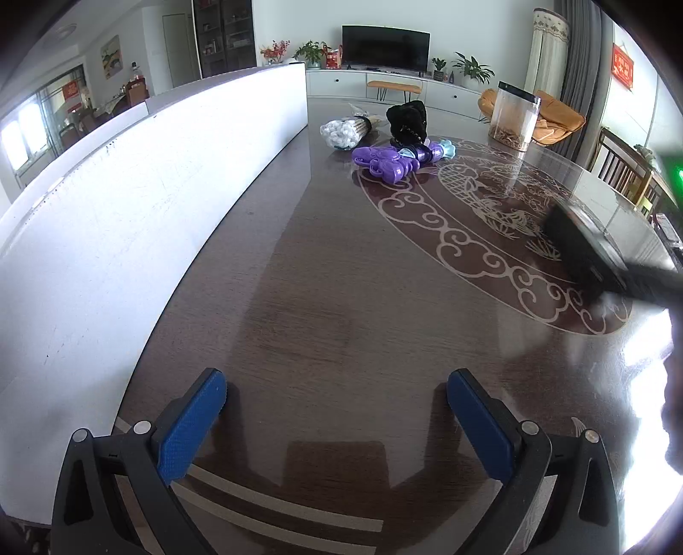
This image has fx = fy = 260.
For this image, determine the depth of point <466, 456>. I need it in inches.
3.6in

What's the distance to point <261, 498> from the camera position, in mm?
82mm

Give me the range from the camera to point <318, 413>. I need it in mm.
106mm

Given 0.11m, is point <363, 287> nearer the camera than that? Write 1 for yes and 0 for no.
0

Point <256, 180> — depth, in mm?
222mm

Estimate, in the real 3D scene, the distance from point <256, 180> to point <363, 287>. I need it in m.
0.155m

